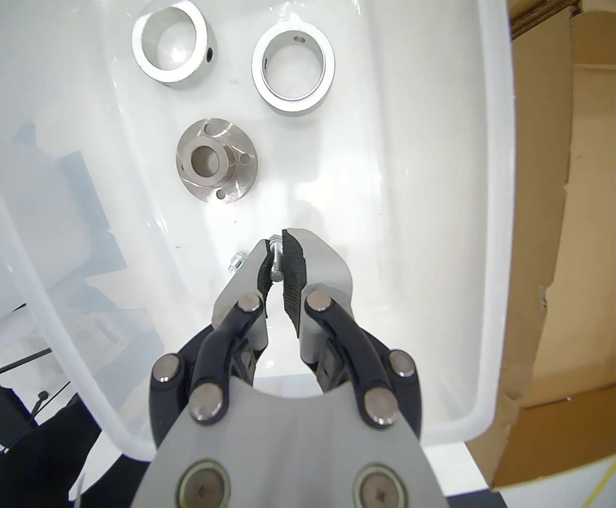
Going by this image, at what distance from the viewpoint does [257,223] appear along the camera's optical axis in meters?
0.177

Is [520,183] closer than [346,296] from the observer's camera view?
No

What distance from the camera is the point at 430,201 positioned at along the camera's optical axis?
16.4 centimetres

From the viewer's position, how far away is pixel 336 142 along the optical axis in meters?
0.156

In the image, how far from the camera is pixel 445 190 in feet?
0.527

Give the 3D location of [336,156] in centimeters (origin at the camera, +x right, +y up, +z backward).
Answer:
(2.7, 6.3, -15.9)

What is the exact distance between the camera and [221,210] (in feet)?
0.575

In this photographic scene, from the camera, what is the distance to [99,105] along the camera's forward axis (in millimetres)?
157

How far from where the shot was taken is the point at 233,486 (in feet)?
0.143

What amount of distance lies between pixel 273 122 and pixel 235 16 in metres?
0.067

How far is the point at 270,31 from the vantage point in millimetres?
127

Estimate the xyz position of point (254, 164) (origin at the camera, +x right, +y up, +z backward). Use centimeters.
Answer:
(-2.9, 5.7, -15.8)

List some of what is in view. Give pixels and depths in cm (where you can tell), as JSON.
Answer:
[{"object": "small bolt", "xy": [275, 262], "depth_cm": 12.5}, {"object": "clear tray", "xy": [500, 192]}]

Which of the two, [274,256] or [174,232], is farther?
[174,232]

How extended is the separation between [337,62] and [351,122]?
3.7cm

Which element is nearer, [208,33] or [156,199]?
[208,33]

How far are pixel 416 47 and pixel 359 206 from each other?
106 millimetres

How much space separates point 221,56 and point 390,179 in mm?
139
